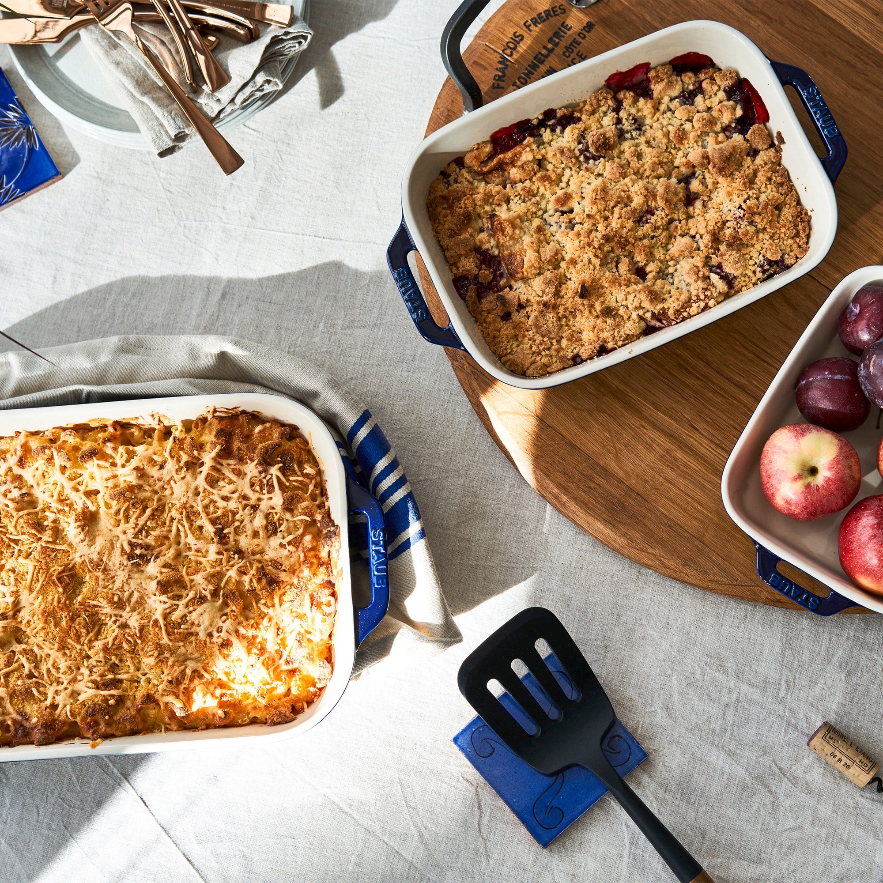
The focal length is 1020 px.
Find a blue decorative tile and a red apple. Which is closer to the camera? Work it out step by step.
Blue decorative tile: at (537, 786), depth: about 75.7 cm
Red apple: at (809, 471), depth: about 64.3 cm
Depths: 64.3 < 75.7
Answer: red apple
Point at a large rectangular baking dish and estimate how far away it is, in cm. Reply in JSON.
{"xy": [574, 92], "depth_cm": 68.7}
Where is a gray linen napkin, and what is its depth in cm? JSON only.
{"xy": [217, 105], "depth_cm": 77.7}
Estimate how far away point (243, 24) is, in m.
0.76
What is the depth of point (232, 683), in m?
0.69
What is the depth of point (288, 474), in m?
0.70
